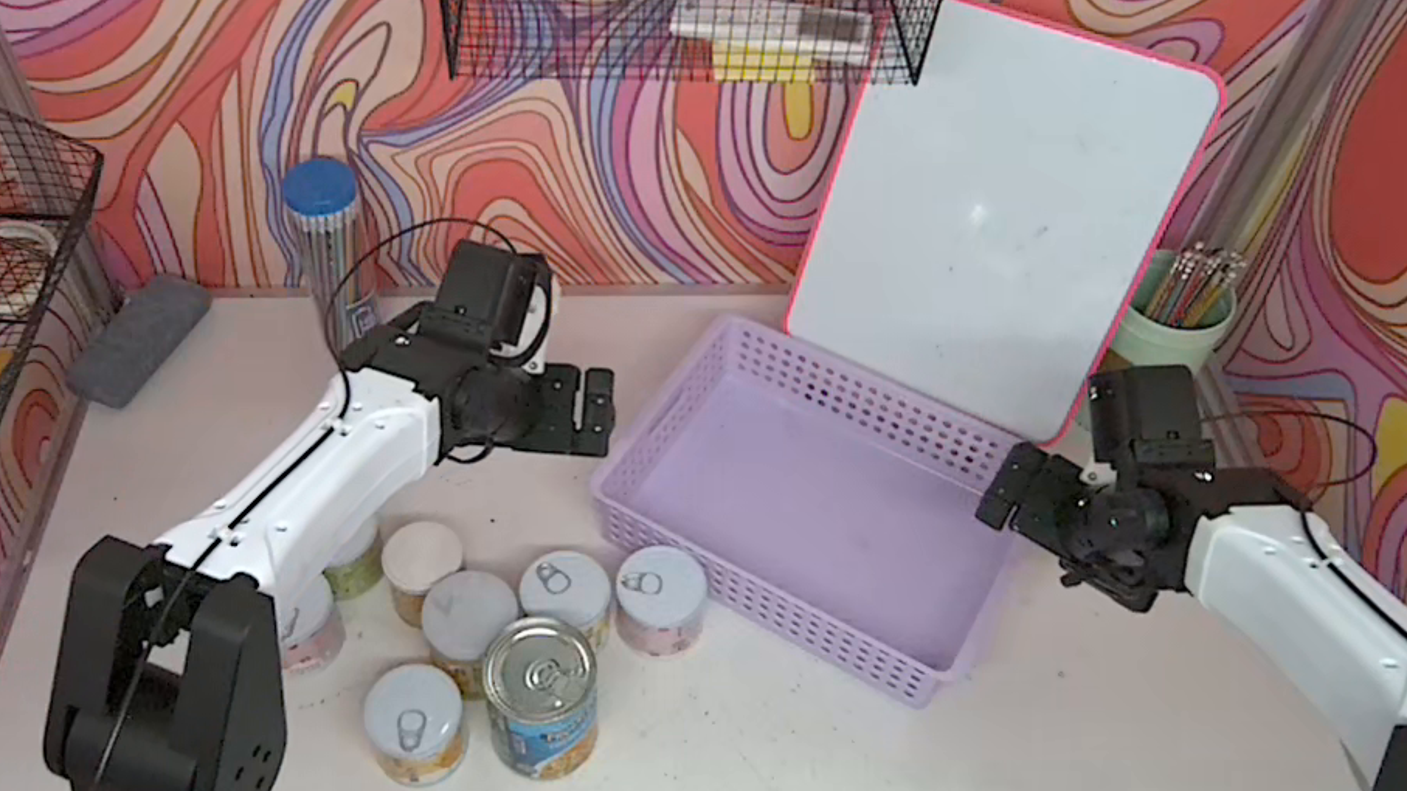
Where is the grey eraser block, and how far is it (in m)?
(132, 349), 1.150 m
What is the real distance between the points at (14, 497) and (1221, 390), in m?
1.233
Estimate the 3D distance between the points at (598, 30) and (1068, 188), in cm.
43.1
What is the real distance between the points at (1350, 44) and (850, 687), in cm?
71.7
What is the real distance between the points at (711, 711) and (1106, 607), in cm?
31.5
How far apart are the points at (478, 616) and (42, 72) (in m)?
0.643
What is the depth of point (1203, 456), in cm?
70.5
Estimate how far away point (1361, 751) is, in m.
0.505
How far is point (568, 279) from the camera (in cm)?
125.9
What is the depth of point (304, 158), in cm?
113.4
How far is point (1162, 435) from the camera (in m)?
0.707
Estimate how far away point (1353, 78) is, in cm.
100.4
